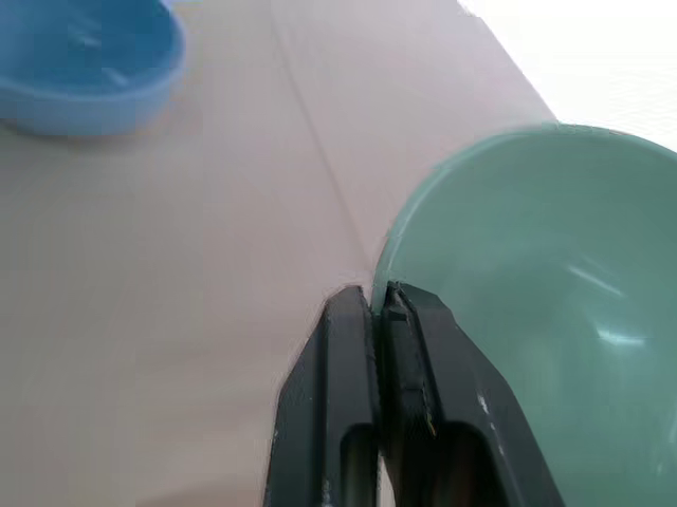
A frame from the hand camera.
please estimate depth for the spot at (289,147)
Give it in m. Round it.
0.33 meters

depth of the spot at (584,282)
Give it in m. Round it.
0.13 meters

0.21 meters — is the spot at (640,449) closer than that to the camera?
Yes

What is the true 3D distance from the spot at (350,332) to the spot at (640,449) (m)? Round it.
0.12 meters

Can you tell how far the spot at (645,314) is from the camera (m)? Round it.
0.13 meters

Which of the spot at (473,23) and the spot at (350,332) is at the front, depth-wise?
The spot at (350,332)

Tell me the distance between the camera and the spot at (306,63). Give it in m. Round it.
0.40 meters

